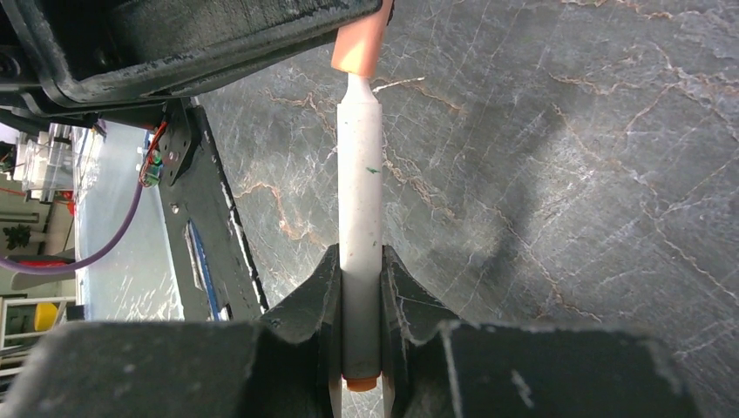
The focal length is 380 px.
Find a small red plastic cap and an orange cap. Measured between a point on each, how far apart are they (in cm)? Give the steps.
Small red plastic cap: pixel (357, 385), depth ≈ 11.3 cm
Orange cap: pixel (357, 45), depth ≈ 10.0 cm
Offset in the image plane ≈ 9.7 cm
Depth offset = 11.3 - 10.0 = 1.3 cm
Straight-line distance = sqrt(offset in the image plane^2 + depth offset^2) = sqrt(9.7^2 + 1.3^2) = 9.8 cm
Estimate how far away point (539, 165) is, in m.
0.134
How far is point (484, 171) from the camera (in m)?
0.148
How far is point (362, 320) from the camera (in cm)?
11.1
